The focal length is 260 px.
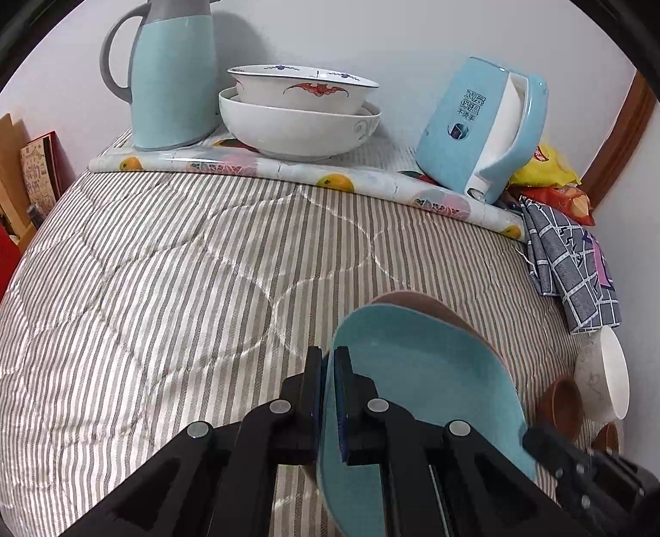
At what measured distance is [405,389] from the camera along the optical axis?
0.471 feet

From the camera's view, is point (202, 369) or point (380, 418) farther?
point (202, 369)

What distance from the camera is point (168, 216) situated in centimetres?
21.3

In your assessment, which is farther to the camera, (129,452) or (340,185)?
(340,185)

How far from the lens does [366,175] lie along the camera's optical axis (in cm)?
26.6

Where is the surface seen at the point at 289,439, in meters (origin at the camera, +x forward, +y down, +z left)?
(0.065, 0.050, 0.012)

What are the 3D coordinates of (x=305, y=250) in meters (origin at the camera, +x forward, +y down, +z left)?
(0.221, -0.016, 0.020)

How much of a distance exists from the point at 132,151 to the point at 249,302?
0.273 m

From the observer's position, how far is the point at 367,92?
235mm

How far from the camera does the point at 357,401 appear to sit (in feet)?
0.263

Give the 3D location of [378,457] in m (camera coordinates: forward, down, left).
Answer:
(0.063, 0.056, -0.015)

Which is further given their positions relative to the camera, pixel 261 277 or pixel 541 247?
pixel 541 247

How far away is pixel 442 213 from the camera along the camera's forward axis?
29.0cm

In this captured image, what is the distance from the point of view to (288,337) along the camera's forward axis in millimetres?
173

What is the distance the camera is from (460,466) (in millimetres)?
47

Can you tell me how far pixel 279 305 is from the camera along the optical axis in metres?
0.186

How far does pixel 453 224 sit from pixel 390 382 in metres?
0.224

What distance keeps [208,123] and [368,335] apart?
0.338m

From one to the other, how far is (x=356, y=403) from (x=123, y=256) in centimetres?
22.0

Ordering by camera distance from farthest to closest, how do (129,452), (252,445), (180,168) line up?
(180,168)
(129,452)
(252,445)

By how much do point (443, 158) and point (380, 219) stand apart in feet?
0.475

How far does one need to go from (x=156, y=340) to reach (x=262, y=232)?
124 mm

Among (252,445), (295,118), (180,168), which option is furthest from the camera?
(180,168)
